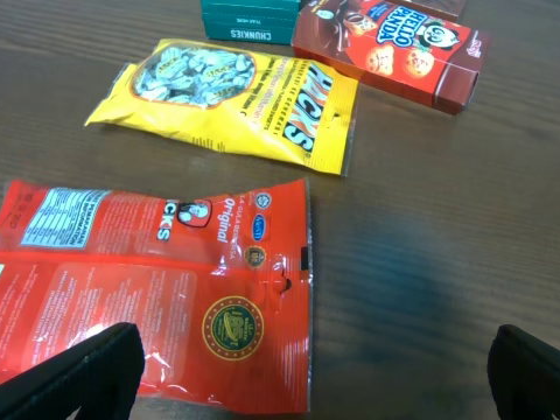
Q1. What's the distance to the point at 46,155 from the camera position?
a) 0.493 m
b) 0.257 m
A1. b

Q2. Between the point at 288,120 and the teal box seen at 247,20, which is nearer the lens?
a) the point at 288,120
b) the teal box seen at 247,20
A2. a

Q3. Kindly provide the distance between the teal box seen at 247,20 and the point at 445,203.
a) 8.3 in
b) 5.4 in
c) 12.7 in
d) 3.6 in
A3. a

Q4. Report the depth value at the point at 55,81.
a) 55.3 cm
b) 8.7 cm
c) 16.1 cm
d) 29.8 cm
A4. d

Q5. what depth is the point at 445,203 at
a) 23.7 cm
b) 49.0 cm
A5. a

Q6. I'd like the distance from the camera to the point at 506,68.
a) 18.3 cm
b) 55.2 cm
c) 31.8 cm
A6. c

